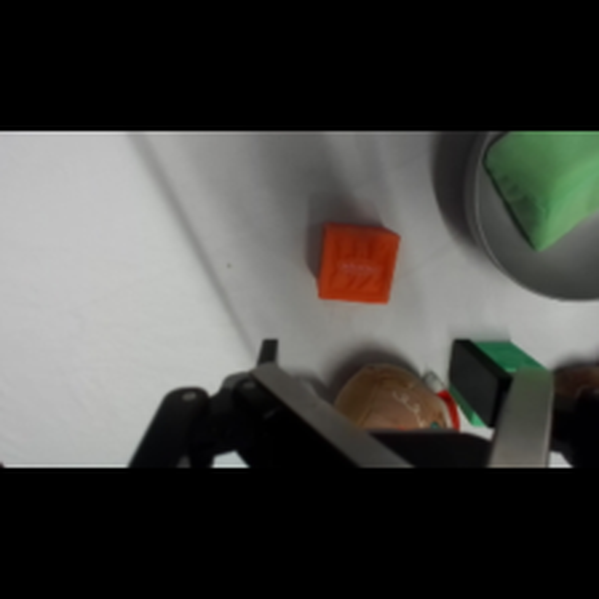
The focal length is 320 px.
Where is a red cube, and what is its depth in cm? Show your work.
Location: (359, 263)
Endpoints: (321, 259), (395, 268)
Apparent size = √((395 − 321)² + (268 − 259)²) = 75 px
Real size ≈ 5.8 cm
Depth = focal length × real size / apparent size = 320 × 5.8 / 75 = 24.7 cm
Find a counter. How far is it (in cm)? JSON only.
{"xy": [121, 295], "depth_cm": 31.5}
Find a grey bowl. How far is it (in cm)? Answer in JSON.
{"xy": [471, 201], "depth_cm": 23.1}
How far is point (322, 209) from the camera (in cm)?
28.5
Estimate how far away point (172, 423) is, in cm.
9.0
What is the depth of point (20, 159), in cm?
28.0
